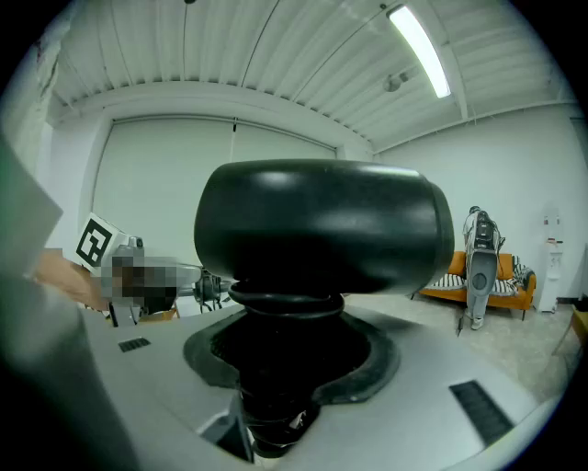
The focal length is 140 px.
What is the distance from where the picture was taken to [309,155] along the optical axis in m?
2.06

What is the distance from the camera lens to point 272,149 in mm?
1771

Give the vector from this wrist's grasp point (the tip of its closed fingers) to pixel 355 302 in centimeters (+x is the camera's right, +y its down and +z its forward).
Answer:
(96.3, 100.2, 173.5)

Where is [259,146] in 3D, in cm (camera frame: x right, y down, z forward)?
(-42.3, -114.2, 168.9)

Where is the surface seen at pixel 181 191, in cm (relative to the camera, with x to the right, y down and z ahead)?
(-119.4, -43.2, 126.1)

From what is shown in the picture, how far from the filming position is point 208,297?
4.135 ft

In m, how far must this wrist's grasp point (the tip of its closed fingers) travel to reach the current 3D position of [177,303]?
1.66

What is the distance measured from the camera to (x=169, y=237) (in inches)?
47.02

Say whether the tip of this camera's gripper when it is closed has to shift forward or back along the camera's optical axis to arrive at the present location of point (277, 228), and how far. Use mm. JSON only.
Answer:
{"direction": "back", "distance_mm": 54}

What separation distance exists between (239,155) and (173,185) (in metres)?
0.85

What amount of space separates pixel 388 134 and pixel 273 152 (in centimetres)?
240.0

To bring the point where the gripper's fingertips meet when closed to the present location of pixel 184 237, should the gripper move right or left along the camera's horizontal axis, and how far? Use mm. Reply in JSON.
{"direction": "left", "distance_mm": 1127}

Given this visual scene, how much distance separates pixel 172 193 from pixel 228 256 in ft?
5.76

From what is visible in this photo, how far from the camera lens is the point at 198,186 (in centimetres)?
135.1

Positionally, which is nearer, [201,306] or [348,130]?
[201,306]

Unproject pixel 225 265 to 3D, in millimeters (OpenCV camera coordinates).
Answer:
(-32, 17, 64)

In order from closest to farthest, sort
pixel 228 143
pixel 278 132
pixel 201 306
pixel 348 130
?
pixel 201 306, pixel 228 143, pixel 278 132, pixel 348 130

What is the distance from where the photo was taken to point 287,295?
0.06 meters

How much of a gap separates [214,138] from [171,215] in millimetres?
1062

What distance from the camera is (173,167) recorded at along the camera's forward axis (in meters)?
1.21

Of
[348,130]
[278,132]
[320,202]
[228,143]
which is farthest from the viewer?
[348,130]

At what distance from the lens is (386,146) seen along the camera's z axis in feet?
7.48

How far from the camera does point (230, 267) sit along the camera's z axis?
64 mm

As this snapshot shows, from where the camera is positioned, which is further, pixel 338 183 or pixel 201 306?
pixel 201 306

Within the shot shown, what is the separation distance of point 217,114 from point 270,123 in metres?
0.75

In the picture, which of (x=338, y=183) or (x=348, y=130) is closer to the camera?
(x=338, y=183)

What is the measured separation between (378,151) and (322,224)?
349.5cm
